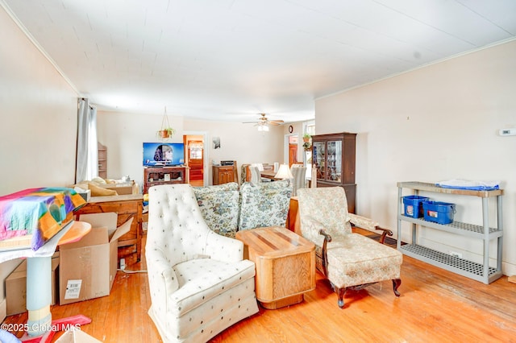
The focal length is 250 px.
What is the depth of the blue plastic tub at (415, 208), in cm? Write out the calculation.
Opposite edges: (402, 199), (429, 199)
Physical span ≈ 35.8 cm
Span in pixels = 429 - 402 = 27 px
Distance from the camera = focal length * physical span / span in pixels = 250 * 35.8 / 27 = 331.5 cm
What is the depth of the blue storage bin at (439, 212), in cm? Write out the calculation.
Opposite edges: (423, 212), (455, 212)
Physical span ≈ 38.4 cm
Span in pixels = 455 - 423 = 32 px
Distance from the camera = focal length * physical span / span in pixels = 250 * 38.4 / 32 = 300.0 cm
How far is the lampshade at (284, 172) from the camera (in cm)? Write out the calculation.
Opposite edges: (274, 177), (293, 177)
Physical span ≈ 36.2 cm
Span in pixels = 293 - 274 = 19 px
Distance from the camera = focal length * physical span / span in pixels = 250 * 36.2 / 19 = 476.3 cm
